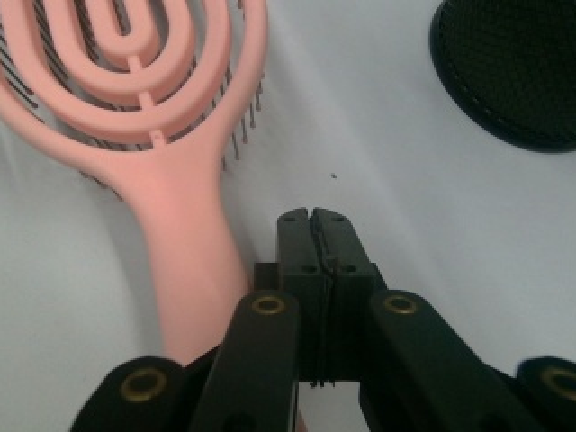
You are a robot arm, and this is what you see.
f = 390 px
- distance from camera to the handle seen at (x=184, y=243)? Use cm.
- 9 cm
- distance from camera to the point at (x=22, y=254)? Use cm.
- 10 cm
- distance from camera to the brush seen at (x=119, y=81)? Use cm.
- 9 cm
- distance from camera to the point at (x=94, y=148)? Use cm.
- 9 cm
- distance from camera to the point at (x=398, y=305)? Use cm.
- 7 cm
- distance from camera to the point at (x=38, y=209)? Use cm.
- 11 cm
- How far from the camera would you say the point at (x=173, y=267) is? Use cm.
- 9 cm
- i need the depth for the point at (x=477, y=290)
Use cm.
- 13 cm
